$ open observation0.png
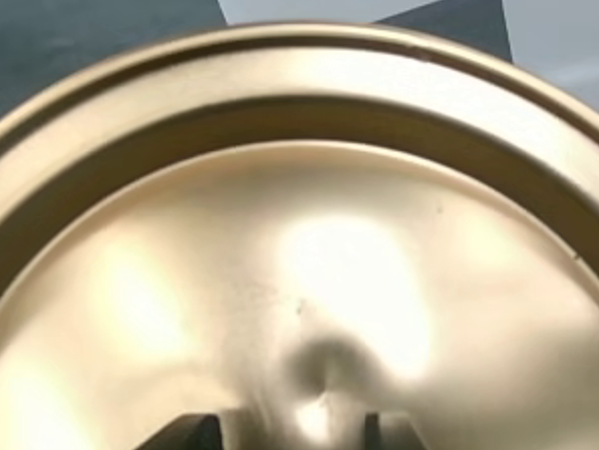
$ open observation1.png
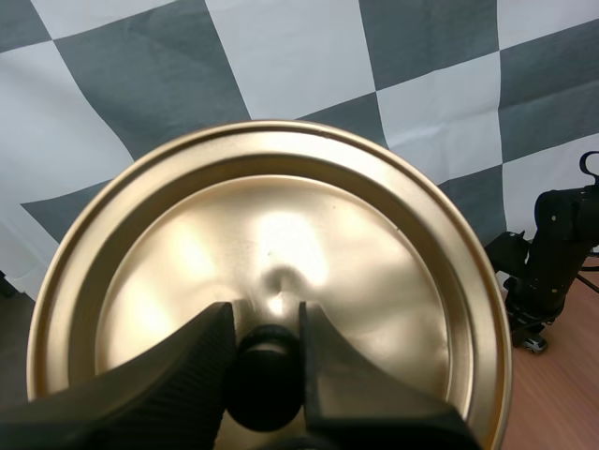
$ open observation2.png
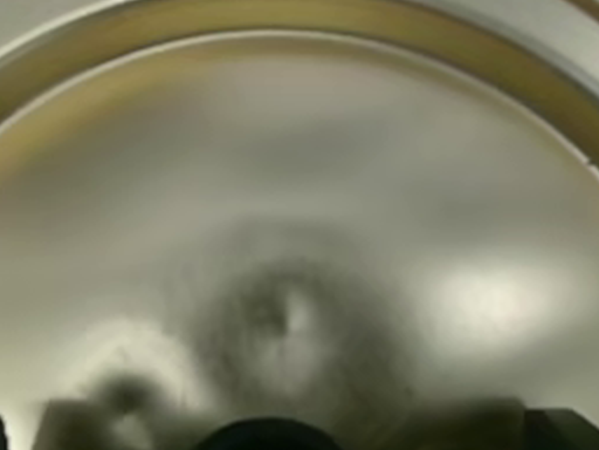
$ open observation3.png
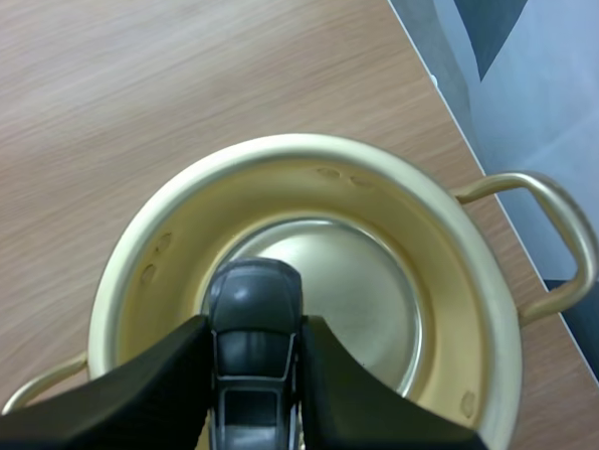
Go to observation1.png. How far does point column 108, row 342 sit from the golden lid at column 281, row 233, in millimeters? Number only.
83
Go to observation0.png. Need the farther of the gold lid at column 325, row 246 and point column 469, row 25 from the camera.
point column 469, row 25
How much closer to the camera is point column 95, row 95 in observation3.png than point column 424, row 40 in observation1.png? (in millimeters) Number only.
197
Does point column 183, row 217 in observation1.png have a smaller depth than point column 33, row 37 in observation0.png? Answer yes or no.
Yes.
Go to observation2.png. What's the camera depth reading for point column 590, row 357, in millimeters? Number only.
132
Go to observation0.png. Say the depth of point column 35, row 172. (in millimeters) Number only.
153
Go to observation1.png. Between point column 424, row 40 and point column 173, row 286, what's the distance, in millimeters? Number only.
419
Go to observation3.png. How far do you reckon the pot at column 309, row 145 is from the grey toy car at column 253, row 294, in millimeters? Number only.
71
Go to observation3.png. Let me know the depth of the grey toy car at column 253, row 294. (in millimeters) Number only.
106
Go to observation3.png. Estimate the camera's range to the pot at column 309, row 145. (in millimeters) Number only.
153
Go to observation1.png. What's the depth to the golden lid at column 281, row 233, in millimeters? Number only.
148
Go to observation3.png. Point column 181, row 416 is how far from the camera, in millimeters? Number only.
85
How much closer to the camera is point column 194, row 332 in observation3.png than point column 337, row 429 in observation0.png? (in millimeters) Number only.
42
